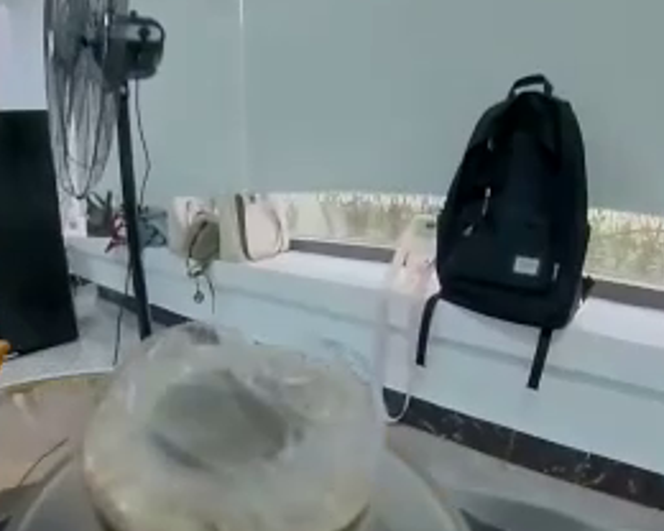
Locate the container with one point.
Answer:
(243, 524)

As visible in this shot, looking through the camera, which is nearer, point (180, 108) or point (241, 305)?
point (241, 305)

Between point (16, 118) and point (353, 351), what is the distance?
1442mm

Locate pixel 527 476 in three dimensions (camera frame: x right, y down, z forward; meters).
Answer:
(0.471, 0.473, 0.806)

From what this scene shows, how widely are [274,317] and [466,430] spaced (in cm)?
64.5

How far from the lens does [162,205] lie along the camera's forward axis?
5.555 feet

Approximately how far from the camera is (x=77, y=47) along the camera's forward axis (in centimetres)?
69.8

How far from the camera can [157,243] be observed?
5.176 ft

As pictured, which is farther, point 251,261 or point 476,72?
point 251,261

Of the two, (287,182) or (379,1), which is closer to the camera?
(379,1)

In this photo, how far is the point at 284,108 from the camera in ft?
4.108

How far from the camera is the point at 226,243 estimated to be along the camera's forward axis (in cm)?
126.5

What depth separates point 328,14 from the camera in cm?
109.2

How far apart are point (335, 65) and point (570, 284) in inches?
34.25

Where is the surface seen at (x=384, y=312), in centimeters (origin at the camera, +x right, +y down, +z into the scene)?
(13.4, 11.9, 98.2)

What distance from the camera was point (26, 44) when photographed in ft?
6.854

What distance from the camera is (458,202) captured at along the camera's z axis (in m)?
0.881

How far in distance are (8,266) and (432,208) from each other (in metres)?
1.509
